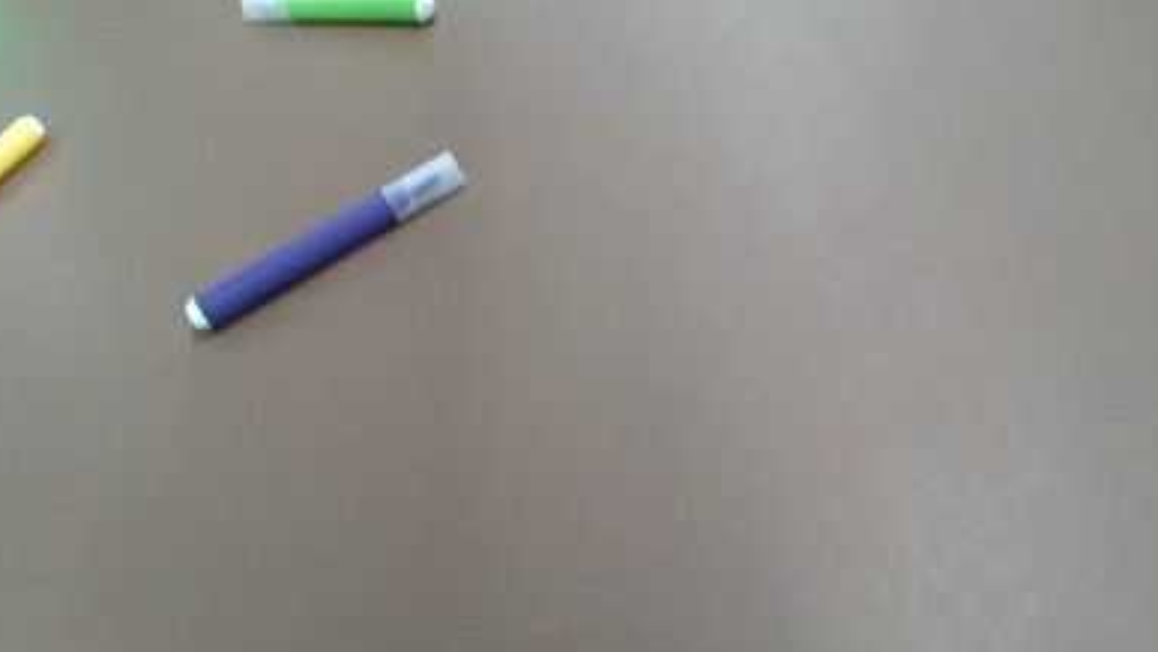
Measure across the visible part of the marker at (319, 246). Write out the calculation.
True size ~ 13.3 cm
Edge pixels: (190, 322), (459, 166)
Size in pixels = sqrt((459 - 190)**2 + (322 - 166)**2) = 311 px
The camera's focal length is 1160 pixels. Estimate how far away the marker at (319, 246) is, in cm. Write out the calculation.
Depth = focal length * true size / size in pixels = 1160 * 13.3 / 311 = 49.6 cm
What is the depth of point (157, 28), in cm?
69.9
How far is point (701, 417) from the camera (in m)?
0.396
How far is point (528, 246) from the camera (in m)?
0.477
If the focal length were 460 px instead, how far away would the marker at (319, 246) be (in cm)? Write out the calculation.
Depth = focal length * true size / size in pixels = 460 * 13.3 / 311 = 19.7 cm
